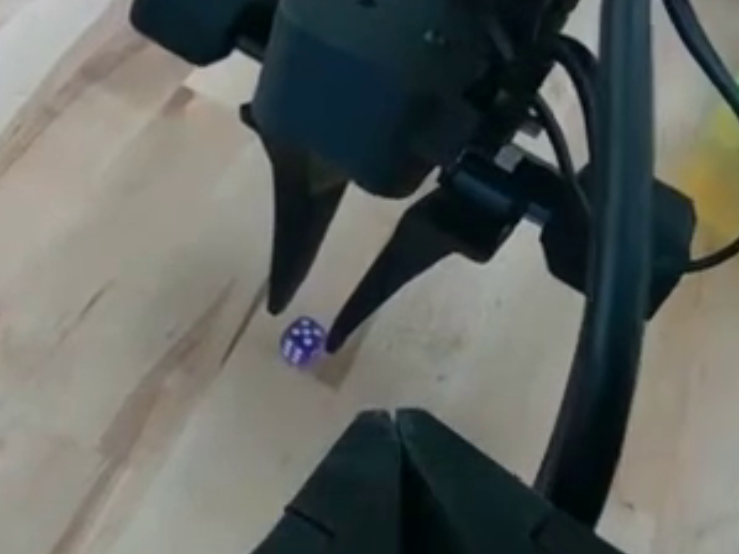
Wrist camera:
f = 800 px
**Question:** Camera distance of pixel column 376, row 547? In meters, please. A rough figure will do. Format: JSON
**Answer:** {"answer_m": 0.07}

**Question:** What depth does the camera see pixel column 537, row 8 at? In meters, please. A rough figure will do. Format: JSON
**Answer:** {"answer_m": 0.22}

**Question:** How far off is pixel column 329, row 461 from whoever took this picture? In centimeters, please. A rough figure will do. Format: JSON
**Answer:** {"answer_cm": 9}

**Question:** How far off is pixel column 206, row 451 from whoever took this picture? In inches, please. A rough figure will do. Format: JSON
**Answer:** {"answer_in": 11}

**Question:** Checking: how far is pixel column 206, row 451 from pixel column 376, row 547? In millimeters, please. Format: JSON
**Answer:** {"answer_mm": 225}

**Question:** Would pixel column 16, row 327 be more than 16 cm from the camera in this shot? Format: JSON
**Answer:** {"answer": true}

